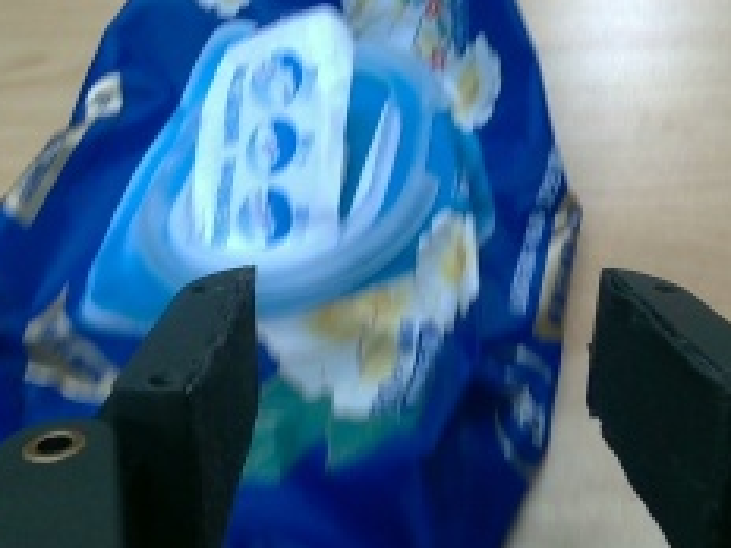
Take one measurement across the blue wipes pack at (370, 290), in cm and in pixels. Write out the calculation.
Physical size ≈ 14.4 cm
Opposite edges: (44, 149), (555, 371)
Size in pixels = √((555 - 44)² + (371 - 149)²) = 557 px
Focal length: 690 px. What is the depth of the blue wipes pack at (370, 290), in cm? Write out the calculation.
Depth = focal length × physical size / size in pixels = 690 × 14.4 / 557 = 17.8 cm
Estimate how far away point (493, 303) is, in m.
0.153
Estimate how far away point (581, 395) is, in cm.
15.8
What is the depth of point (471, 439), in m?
0.140
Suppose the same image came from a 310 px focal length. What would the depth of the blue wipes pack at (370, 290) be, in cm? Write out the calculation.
Depth = focal length × physical size / size in pixels = 310 × 14.4 / 557 = 8.0 cm
